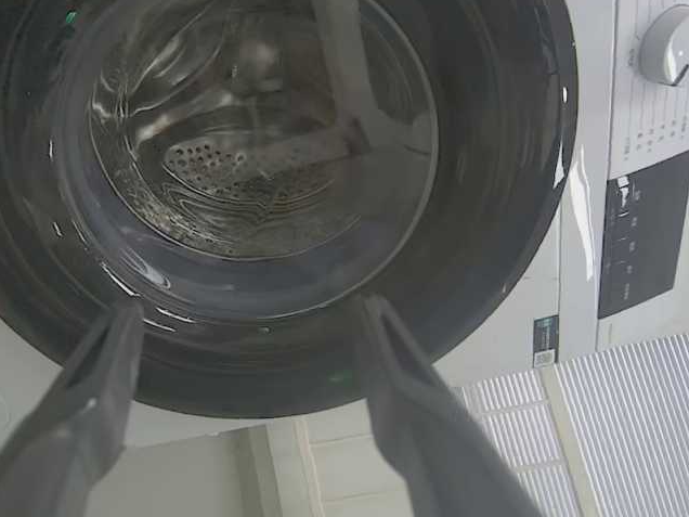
**Question:** Which object, the spot at pixel 523,216 or the spot at pixel 302,448, has more distance to the camera?
**Answer:** spot at pixel 302,448

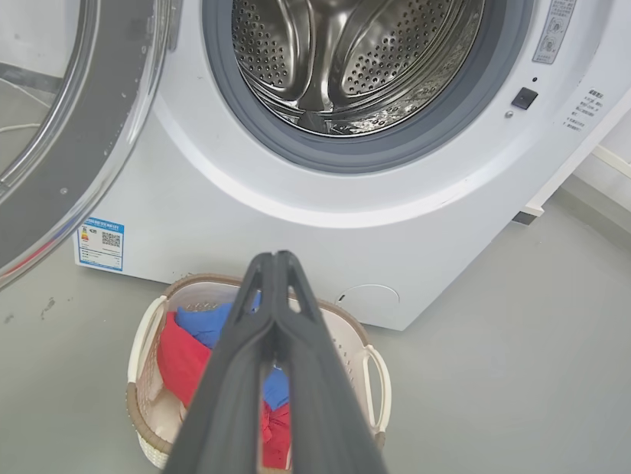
**Question:** Which object, the spot at pixel 618,354 or the spot at pixel 146,166, has more distance to the camera?
**Answer:** spot at pixel 618,354

